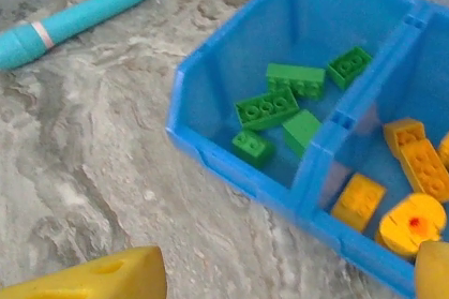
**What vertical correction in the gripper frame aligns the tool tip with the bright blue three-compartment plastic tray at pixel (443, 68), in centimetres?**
7.6 centimetres down

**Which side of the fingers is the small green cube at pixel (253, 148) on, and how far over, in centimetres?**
3.2 centimetres left

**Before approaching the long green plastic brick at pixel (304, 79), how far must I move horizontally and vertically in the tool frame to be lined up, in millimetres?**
20 millimetres right / 97 millimetres down

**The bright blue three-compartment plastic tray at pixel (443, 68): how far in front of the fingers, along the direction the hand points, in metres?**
0.337 metres

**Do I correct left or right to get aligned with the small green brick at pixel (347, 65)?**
right

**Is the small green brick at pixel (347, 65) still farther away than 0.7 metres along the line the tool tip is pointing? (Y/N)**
N

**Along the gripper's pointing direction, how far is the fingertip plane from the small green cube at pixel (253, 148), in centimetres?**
28.5 centimetres

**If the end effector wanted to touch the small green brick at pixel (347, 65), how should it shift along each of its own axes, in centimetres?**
7.1 centimetres right / 9.2 centimetres down / 39.0 centimetres forward

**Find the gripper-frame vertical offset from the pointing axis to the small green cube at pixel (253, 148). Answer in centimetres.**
14.0 centimetres down

